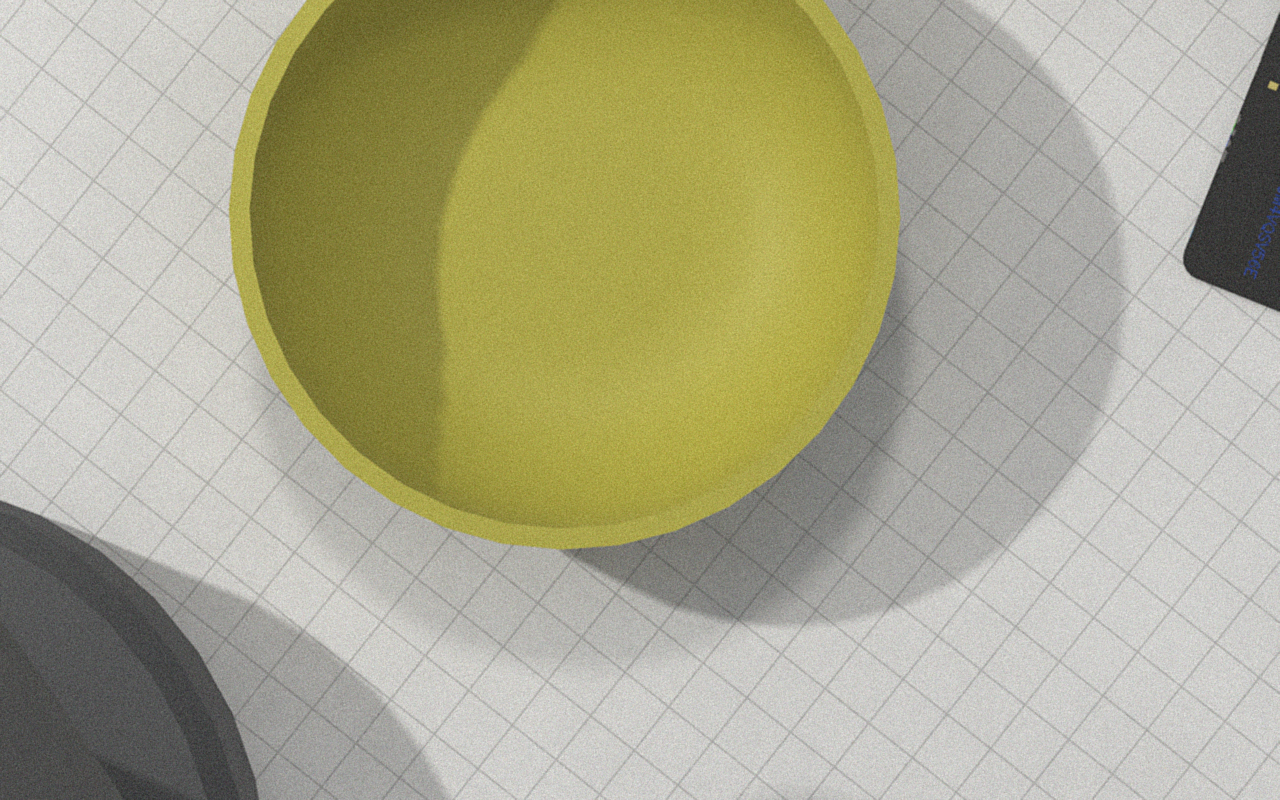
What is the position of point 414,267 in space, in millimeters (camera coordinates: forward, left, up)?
(620, 34, 20)

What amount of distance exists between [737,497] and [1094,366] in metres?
0.064

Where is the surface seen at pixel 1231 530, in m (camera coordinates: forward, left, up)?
(0.623, -0.089, -0.020)

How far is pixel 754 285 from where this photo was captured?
0.619m

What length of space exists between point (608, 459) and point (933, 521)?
51 millimetres

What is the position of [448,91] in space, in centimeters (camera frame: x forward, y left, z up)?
(62.0, 2.9, 4.6)

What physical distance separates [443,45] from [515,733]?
104mm

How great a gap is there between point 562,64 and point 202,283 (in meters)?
0.064

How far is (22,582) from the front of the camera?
1.930 feet

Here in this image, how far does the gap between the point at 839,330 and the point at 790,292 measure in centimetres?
1.4

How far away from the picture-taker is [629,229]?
620 millimetres

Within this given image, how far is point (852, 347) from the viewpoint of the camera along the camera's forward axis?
59.6 centimetres

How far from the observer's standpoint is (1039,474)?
24.55 inches

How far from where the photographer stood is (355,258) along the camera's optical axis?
24.31 inches

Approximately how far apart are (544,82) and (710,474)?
6.6 centimetres

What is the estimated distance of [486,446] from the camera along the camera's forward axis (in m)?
0.614

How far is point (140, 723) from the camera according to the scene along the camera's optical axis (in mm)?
588

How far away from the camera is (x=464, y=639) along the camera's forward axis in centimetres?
62.3
